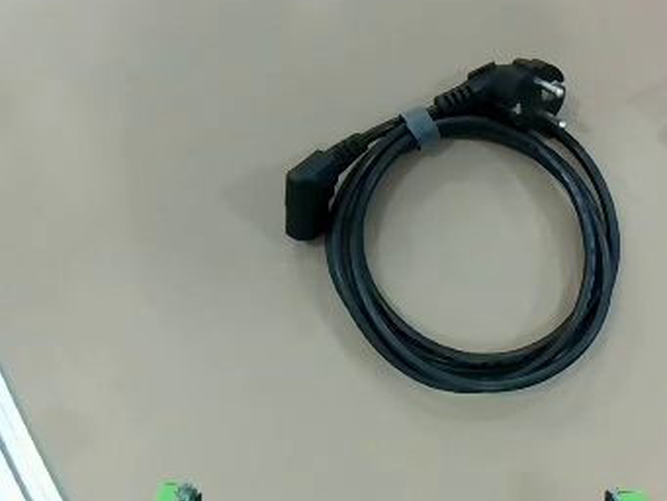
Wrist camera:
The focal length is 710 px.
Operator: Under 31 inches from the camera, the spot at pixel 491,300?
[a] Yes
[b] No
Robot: [a] Yes
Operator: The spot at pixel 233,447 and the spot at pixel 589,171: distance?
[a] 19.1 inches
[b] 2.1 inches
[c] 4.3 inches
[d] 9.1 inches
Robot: [d] 9.1 inches
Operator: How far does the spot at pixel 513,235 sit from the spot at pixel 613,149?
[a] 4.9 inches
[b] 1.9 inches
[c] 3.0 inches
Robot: [c] 3.0 inches
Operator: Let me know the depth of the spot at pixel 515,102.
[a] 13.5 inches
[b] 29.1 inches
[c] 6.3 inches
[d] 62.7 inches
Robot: [a] 13.5 inches
